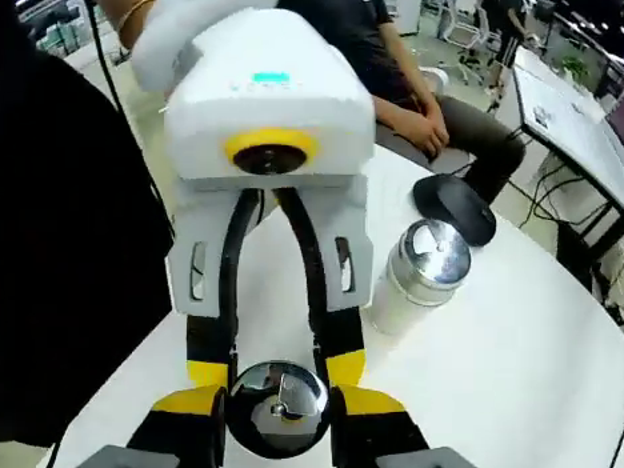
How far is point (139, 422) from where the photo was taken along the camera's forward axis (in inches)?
5.72

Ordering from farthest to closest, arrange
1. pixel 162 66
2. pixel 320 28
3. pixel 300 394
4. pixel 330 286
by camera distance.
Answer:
pixel 320 28
pixel 330 286
pixel 300 394
pixel 162 66

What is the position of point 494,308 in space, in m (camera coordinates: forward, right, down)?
(0.216, 0.173, 0.063)

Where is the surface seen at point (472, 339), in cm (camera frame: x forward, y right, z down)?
(19.9, 14.0, 8.4)

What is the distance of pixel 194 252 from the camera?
0.391 ft

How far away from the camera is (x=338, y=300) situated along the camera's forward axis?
0.13 metres

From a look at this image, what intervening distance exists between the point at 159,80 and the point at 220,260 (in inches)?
3.13

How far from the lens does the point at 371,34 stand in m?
0.64

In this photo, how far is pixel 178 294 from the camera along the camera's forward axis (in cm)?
11.4

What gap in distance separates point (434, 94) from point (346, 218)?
0.81 metres

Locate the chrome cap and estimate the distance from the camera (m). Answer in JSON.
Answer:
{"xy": [276, 408], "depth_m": 0.098}

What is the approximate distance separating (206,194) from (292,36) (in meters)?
0.08

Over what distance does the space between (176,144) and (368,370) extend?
0.19 metres

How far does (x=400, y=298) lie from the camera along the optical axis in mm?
155

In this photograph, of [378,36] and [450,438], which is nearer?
[450,438]

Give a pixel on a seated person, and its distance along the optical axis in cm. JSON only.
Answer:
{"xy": [382, 50], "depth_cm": 66.1}

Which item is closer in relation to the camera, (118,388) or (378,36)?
(118,388)

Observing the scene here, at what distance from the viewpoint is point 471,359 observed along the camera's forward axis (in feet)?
0.62

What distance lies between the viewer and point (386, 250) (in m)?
0.25
